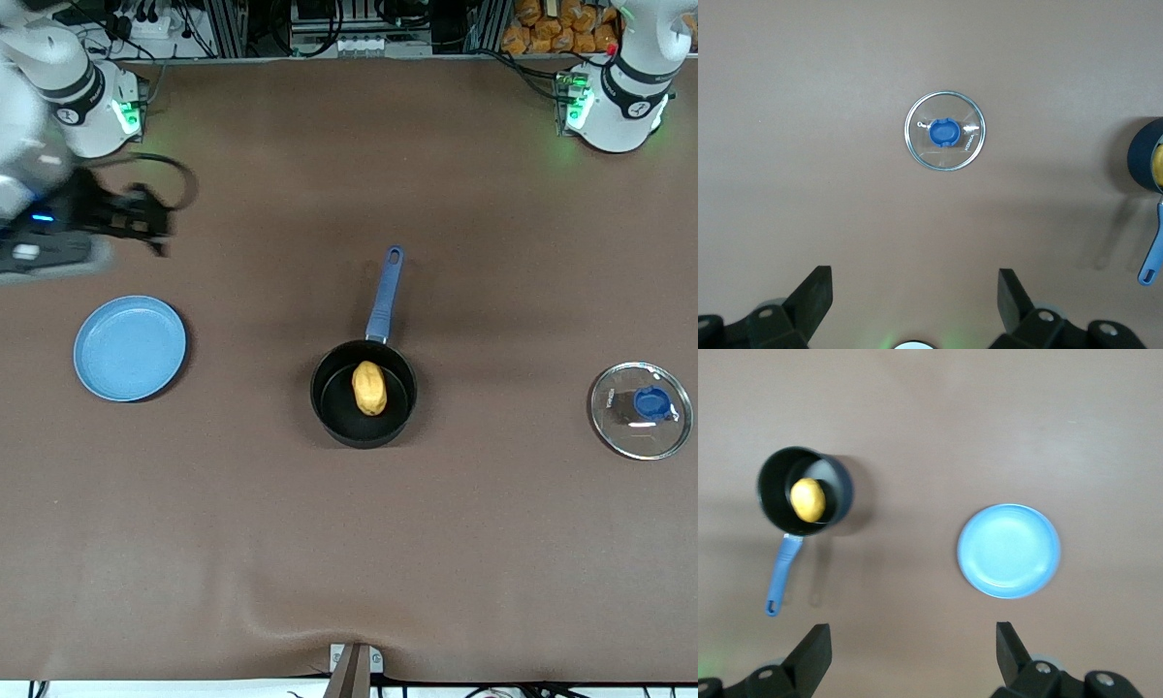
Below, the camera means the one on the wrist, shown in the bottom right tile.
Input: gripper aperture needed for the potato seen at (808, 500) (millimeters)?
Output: 69
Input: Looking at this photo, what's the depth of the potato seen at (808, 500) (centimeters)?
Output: 56.5
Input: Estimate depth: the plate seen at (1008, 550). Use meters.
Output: 0.582
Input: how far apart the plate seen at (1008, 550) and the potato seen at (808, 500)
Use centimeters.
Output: 42.1
